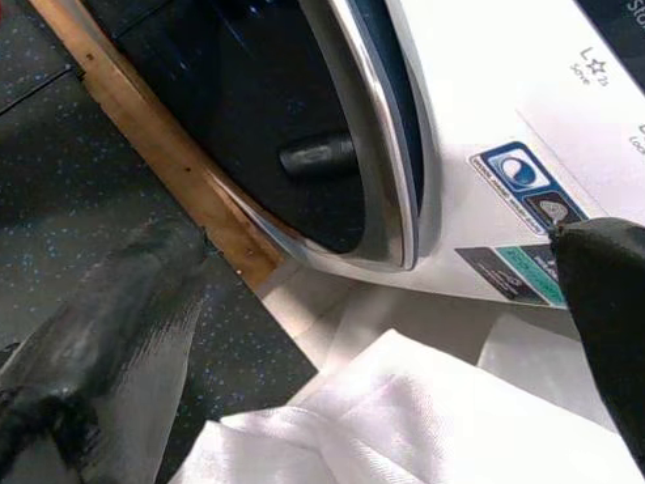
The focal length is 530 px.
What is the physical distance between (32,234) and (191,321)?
0.582m

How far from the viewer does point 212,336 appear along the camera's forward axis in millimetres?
639

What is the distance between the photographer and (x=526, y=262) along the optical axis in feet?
0.844

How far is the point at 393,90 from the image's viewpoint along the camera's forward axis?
0.193m

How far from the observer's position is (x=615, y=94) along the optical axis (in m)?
0.155

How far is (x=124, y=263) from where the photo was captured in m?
0.071

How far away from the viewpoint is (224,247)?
0.700 m

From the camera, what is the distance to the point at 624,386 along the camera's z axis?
0.278 ft

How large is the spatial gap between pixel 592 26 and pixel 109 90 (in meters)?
0.630

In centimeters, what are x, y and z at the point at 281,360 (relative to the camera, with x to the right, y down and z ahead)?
(-5.1, 14.7, 66.4)

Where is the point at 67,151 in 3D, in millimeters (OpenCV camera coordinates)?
(-294, -105, 597)

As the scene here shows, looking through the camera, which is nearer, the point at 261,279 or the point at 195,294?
the point at 195,294

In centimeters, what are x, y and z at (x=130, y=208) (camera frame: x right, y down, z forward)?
(-22.7, -3.9, 61.6)

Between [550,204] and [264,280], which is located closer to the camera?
[550,204]

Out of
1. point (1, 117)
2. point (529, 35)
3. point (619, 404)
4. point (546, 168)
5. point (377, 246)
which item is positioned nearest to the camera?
point (619, 404)

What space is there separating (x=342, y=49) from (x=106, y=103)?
1.827 feet

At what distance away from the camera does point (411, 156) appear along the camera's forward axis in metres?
0.218

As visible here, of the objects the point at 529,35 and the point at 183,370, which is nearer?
the point at 183,370

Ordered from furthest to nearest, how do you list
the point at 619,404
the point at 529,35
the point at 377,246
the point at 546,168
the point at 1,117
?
the point at 1,117 → the point at 377,246 → the point at 546,168 → the point at 529,35 → the point at 619,404

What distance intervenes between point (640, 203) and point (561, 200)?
1.23 inches

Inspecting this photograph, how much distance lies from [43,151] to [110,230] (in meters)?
0.117

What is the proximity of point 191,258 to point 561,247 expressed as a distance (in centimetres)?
6.7

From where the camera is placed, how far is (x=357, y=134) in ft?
0.718
